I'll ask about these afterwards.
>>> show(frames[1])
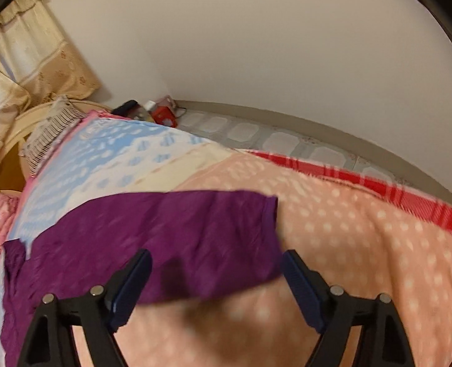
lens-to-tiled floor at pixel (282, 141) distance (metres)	1.18
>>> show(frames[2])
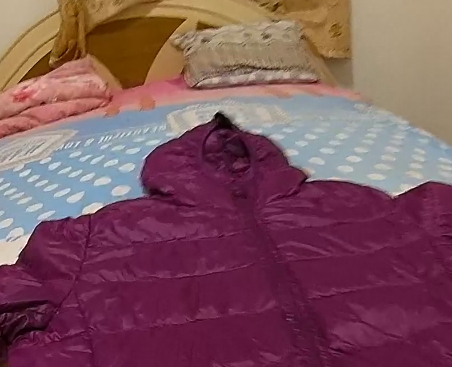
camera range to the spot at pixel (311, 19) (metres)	1.67
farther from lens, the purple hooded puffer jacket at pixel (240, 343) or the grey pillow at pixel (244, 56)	grey pillow
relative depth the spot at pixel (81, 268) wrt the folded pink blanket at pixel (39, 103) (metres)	-0.86
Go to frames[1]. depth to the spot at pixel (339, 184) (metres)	0.21
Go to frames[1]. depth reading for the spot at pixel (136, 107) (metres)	1.42
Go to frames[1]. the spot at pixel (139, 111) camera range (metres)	1.46
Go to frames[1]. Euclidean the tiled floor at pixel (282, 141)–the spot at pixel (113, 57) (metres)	1.57
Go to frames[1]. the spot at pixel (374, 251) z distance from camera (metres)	0.13
